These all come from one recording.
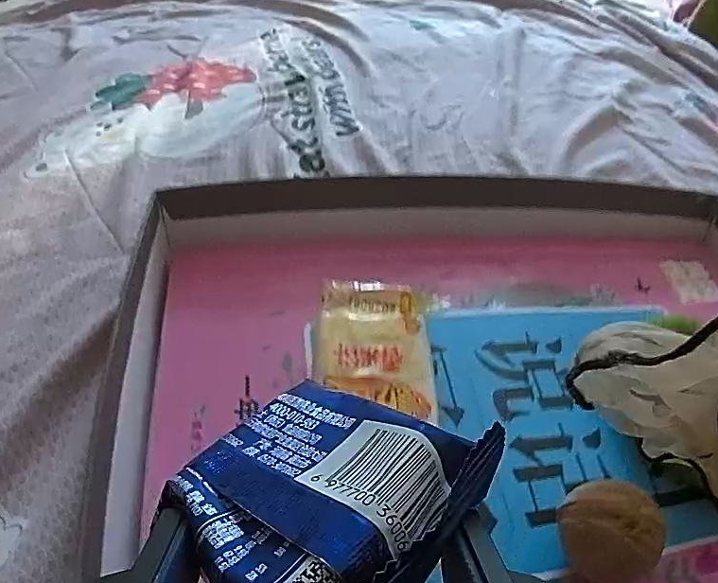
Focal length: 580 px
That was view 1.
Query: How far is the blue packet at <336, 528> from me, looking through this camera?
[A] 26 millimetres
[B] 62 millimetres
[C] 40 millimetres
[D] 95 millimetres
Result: D
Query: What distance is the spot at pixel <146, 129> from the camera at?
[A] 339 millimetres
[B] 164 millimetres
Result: A
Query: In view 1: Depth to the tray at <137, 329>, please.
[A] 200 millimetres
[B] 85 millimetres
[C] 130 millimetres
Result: A
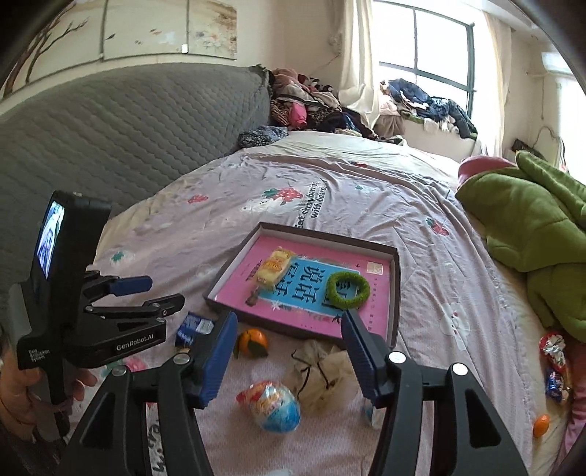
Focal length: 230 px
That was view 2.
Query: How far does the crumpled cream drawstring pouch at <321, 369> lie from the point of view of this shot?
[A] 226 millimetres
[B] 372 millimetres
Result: A
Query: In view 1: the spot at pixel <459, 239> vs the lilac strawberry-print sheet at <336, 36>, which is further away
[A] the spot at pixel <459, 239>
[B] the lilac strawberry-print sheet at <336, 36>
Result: B
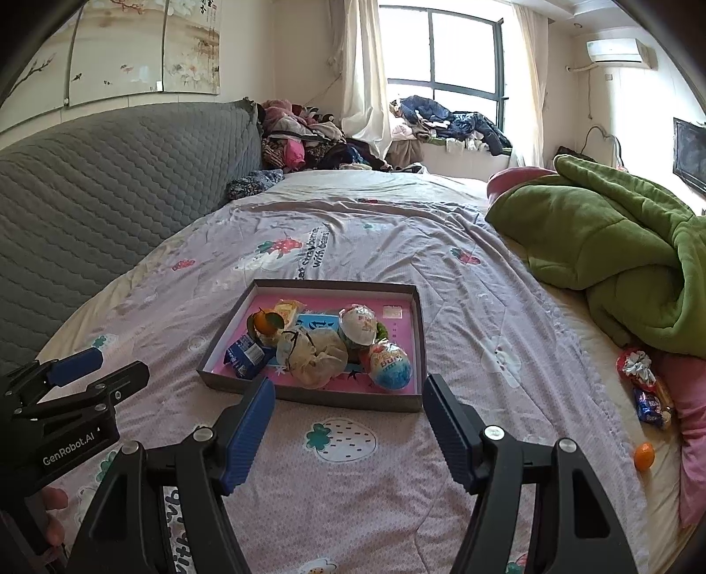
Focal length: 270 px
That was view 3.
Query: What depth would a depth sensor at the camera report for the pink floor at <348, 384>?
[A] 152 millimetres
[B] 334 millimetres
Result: B
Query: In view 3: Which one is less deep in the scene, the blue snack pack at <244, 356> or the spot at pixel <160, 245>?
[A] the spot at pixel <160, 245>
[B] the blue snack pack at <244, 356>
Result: B
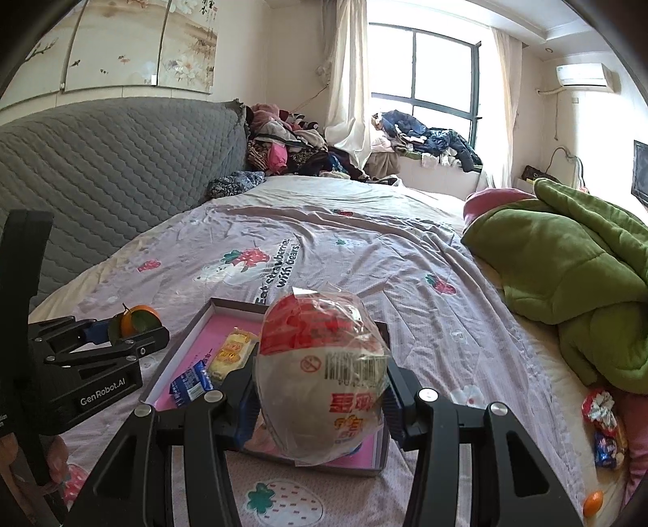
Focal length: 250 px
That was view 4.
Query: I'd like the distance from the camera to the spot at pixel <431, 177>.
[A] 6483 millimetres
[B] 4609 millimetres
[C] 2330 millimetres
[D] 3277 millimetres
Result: C
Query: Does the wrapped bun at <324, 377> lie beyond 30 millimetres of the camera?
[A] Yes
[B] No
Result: A
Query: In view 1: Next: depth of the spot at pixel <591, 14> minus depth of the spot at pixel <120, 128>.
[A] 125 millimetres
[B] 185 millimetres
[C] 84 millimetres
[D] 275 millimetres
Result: D
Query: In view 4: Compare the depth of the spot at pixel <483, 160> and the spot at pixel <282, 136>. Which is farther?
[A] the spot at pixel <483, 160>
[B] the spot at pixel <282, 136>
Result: A
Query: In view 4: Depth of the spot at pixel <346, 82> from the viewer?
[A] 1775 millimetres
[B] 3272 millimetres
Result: A
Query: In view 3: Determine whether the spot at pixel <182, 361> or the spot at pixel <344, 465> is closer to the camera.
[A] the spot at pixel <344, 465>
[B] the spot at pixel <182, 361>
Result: A
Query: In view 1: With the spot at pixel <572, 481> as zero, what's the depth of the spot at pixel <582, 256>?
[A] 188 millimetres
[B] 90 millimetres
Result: B
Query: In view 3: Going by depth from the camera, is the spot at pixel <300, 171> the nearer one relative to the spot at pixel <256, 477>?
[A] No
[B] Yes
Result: A
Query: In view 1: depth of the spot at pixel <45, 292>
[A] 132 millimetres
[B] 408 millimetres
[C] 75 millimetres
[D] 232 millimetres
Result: D
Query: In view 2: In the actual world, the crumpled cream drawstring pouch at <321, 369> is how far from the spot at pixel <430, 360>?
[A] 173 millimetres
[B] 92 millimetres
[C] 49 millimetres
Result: A
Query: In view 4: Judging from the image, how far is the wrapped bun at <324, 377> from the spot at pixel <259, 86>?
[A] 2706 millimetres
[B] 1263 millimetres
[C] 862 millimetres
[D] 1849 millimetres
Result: A
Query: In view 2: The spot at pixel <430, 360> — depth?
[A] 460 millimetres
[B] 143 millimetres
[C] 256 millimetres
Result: C
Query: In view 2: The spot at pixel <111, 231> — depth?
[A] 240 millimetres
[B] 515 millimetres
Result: B
